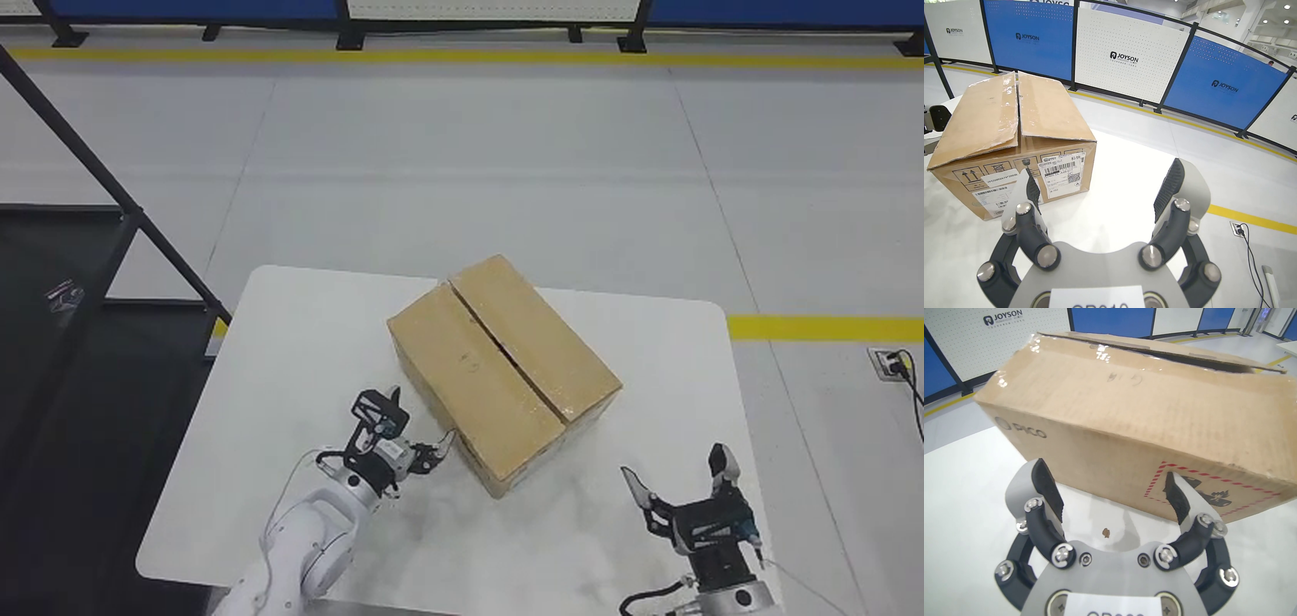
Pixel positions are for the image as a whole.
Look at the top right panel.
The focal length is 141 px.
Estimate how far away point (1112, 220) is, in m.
0.327
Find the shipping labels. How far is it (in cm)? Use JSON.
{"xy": [1063, 171], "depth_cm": 27.5}
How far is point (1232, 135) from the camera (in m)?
2.132
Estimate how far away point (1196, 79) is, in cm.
187.2
